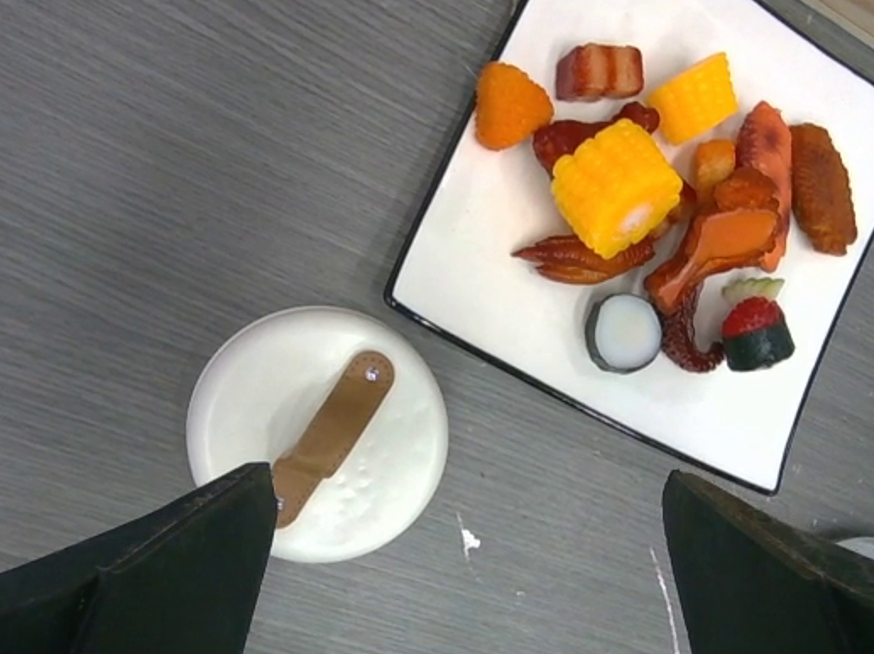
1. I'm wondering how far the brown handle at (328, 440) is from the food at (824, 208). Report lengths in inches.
10.1 inches
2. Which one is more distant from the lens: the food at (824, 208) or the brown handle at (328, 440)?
the food
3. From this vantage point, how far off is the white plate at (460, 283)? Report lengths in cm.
28.4 centimetres
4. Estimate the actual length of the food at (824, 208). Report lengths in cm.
6.4 centimetres
